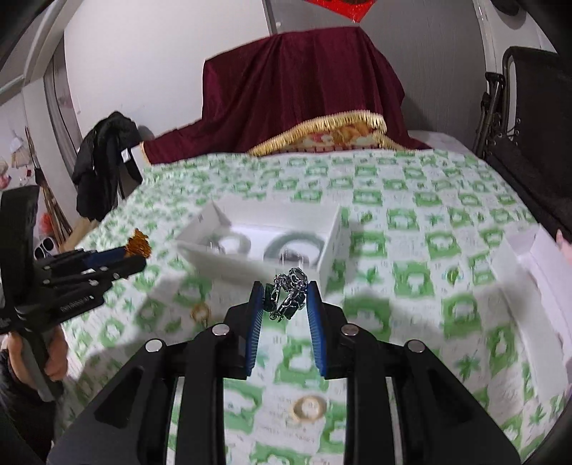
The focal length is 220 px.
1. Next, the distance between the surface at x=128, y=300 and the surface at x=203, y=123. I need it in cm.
43.9
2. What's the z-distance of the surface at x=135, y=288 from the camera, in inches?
9.8
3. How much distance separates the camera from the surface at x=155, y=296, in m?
0.233
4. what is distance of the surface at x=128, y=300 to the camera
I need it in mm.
231
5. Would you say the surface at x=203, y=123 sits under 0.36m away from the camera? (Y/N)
N
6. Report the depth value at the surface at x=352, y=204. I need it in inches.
11.8
